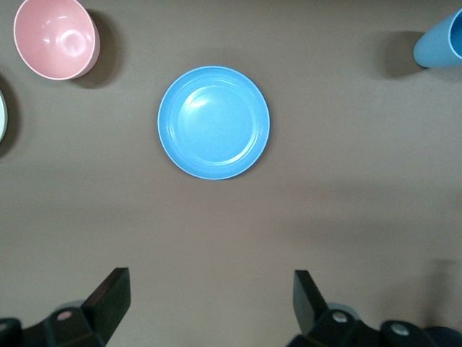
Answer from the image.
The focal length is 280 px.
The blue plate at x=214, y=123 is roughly 20.2 cm across.
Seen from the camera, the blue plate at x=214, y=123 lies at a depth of 51.3 cm.
